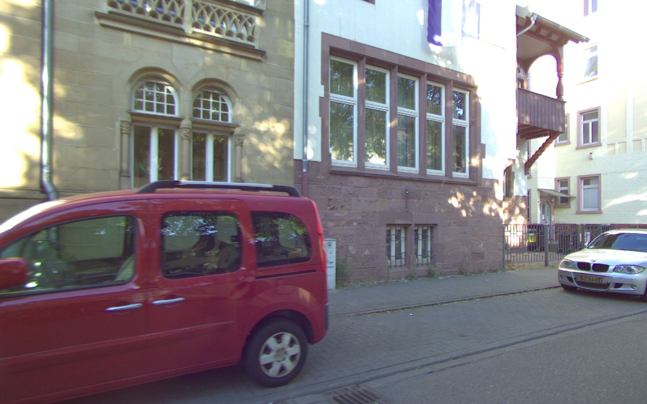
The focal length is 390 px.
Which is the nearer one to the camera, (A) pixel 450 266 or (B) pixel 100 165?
(B) pixel 100 165

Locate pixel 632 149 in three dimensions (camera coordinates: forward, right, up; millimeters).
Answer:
(22463, 17669, 2860)

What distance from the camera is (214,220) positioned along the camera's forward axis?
3.43m

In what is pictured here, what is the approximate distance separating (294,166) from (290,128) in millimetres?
773

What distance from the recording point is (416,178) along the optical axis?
384 inches

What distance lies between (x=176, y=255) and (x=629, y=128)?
27497 mm

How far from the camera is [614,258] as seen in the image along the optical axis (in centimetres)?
797

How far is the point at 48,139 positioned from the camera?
5929 mm

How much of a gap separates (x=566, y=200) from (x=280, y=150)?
24254mm

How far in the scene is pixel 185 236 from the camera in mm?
3410

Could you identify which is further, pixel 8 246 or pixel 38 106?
pixel 38 106

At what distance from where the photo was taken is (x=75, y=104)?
6112mm

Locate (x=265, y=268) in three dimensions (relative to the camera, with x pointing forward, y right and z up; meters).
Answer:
(3.59, -0.54, -0.60)

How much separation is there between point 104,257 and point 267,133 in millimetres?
5255

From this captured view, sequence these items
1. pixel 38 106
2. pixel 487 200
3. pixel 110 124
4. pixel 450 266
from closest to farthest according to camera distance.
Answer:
pixel 38 106
pixel 110 124
pixel 450 266
pixel 487 200

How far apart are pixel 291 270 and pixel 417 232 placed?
270 inches

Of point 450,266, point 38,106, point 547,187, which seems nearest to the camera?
point 38,106

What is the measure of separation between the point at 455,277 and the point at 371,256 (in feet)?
7.58

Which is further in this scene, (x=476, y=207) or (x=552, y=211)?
(x=552, y=211)

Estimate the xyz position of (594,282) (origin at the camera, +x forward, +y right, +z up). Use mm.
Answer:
(8153, 5710, -1637)

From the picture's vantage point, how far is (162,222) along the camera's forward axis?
3.21 metres

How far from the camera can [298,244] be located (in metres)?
3.93

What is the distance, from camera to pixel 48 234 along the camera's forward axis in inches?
108
